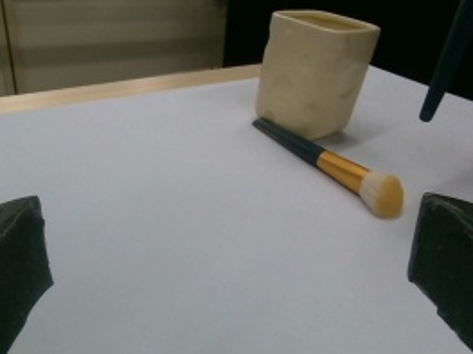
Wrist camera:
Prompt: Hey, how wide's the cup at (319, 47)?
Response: My estimate is 9.7 cm.

